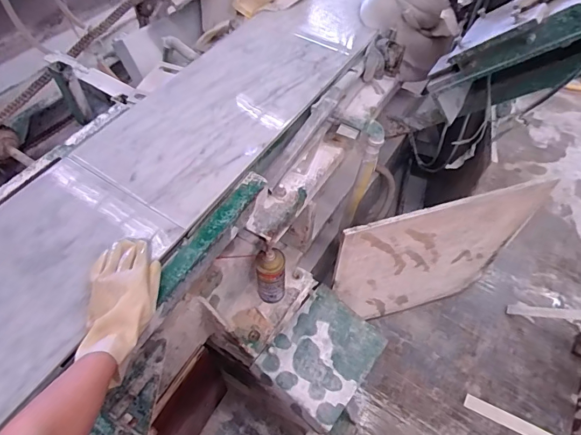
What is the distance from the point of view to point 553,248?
1.50 m

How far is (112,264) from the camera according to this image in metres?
0.59

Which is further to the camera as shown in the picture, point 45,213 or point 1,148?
point 1,148

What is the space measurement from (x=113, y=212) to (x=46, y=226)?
4.18 inches

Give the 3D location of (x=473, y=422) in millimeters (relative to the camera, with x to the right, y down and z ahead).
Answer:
(546, 612, 1188)

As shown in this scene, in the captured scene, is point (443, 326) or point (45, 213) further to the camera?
point (443, 326)

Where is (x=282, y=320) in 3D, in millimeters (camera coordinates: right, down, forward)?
(-19, 243, 933)

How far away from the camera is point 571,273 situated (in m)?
1.49

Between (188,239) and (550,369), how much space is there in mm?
1275

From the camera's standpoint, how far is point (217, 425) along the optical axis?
1.13 m

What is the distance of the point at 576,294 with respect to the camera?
1.46 metres

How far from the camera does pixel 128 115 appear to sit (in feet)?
2.48

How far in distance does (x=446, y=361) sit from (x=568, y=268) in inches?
25.77

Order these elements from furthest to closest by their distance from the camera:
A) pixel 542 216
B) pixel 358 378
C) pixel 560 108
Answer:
pixel 560 108 > pixel 542 216 > pixel 358 378

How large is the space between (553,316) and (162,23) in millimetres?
1497

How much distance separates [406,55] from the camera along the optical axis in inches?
37.98

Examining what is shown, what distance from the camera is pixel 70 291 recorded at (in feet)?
1.89

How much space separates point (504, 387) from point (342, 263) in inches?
30.17

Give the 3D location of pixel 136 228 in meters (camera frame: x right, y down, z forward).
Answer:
(-0.253, 0.018, 0.651)

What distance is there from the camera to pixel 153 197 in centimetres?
68.1

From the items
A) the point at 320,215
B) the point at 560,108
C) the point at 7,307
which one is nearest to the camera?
the point at 7,307

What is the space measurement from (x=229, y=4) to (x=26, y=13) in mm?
793

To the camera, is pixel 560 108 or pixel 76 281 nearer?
pixel 76 281
